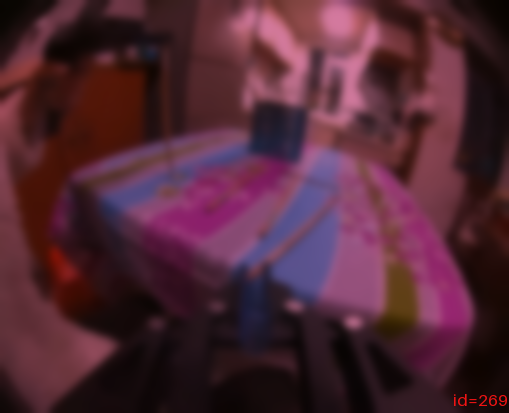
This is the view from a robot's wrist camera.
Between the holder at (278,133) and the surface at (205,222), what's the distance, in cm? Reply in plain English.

As the crow flies, the holder at (278,133) to the surface at (205,222) is 32.8 cm.

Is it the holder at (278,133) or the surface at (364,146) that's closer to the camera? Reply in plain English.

In this photo, of the holder at (278,133) and the surface at (364,146), the one closer to the camera is the holder at (278,133).

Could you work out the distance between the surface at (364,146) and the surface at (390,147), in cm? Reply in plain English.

The distance of the surface at (364,146) from the surface at (390,147) is about 23.9 cm.

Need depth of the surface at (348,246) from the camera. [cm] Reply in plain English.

The surface at (348,246) lies at roughly 19.9 cm from the camera.

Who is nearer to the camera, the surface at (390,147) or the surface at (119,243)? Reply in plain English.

In the depth comparison of the surface at (390,147) and the surface at (119,243), the closer one is the surface at (119,243).

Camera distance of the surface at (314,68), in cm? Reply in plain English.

The camera is separated from the surface at (314,68) by 266.1 cm.

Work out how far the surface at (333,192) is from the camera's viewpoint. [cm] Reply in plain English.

In this image, the depth of the surface at (333,192) is roughly 32.7 cm.

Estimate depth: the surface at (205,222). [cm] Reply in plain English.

Along the camera's viewing axis, the surface at (205,222) is 20.8 cm out.

